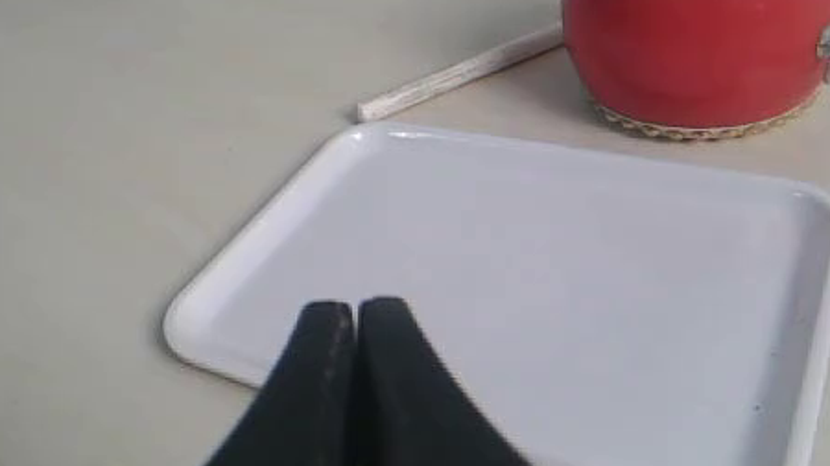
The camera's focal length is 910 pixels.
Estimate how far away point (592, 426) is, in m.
0.337
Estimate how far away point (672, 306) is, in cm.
38.1
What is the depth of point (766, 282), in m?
0.383
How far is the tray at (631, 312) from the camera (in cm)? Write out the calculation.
Physical size ≈ 26.5 cm
Edge pixels: (219, 255), (825, 376)
Size in pixels = √((825 − 219)² + (376 − 255)²) = 618 px
Distance from the camera = focal length × physical size ÷ size in pixels = 910 × 26.5 ÷ 618 = 39.0 cm
